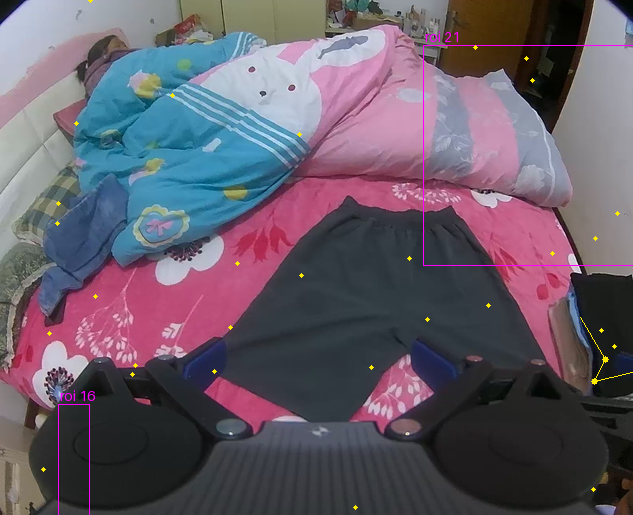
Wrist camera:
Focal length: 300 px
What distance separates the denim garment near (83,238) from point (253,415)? About 23.5 inches
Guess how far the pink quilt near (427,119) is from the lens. About 27.7 inches
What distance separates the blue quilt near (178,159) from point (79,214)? About 11.9 inches
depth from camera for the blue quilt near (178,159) About 26.1 inches
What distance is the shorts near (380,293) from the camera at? About 22.7 inches
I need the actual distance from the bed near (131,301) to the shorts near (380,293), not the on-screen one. About 21.8 inches
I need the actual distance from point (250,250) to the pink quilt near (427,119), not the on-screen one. About 23.2 inches
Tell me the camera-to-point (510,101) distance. About 31.4 inches
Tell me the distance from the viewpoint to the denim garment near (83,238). About 22.6 inches
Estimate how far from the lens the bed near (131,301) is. About 22.8 inches
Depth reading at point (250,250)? About 25.9 inches
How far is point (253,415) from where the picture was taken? About 17.9 inches
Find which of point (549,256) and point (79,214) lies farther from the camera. Point (549,256)
